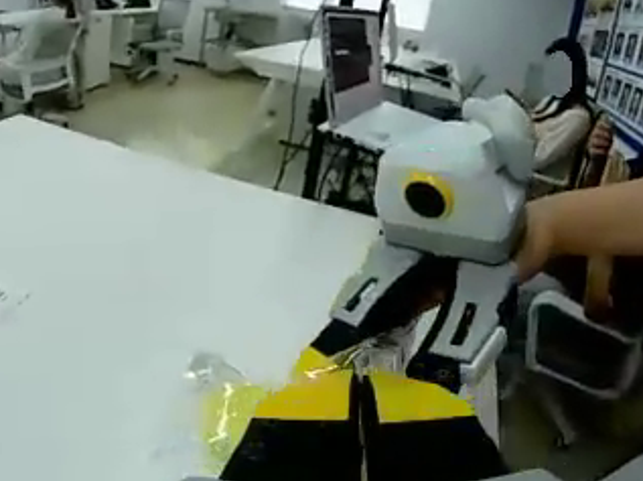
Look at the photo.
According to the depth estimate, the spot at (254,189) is 2.6 feet from the camera.
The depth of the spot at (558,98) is 5.3 feet.
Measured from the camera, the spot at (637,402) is 4.2 feet away.
